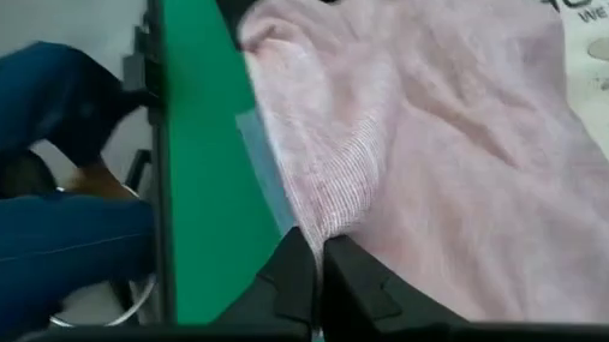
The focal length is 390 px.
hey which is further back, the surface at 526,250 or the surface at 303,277 the surface at 526,250
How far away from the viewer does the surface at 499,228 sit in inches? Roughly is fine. roughly 12 in
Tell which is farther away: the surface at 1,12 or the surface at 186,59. the surface at 1,12
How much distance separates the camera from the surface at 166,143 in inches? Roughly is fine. roughly 18 in
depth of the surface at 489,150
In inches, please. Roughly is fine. roughly 13 in
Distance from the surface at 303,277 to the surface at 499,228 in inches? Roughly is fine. roughly 10 in
